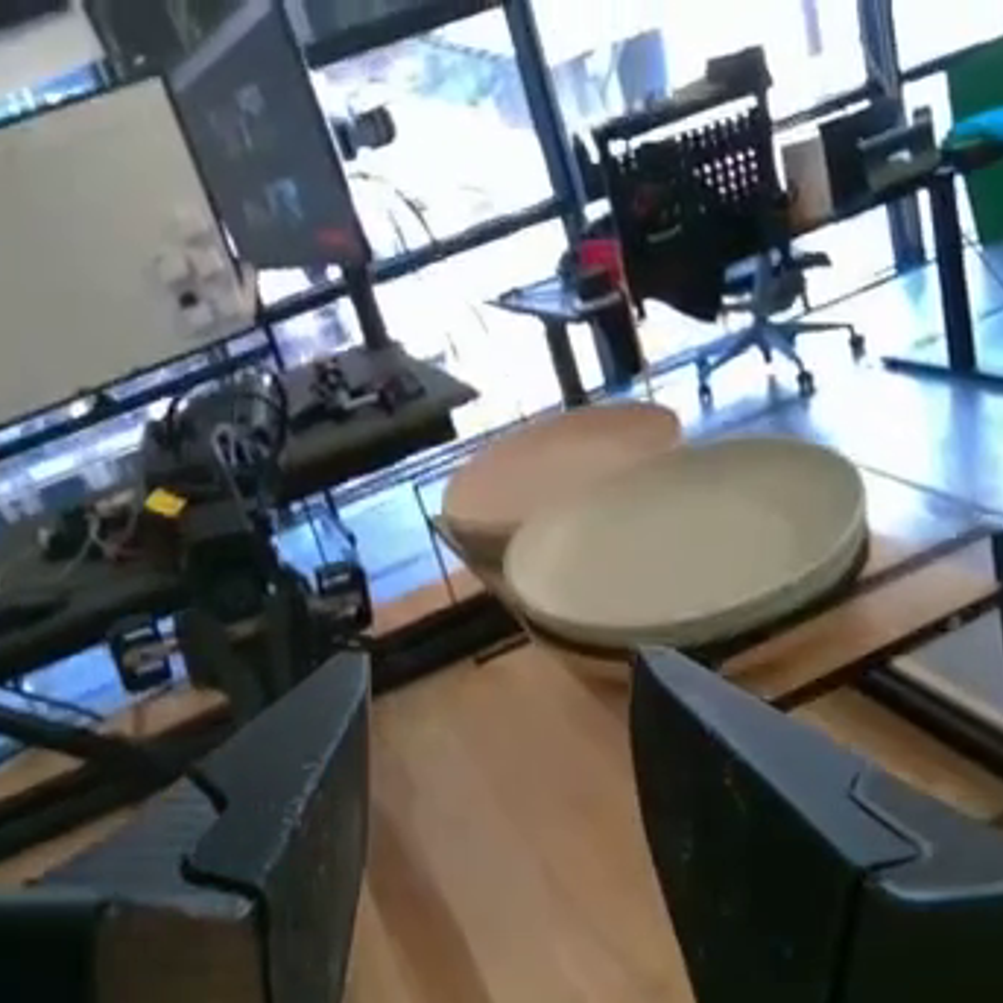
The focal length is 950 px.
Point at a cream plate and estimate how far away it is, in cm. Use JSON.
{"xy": [709, 542], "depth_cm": 53.9}
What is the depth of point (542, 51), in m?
3.281
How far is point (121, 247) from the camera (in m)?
2.722
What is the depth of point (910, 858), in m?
0.061
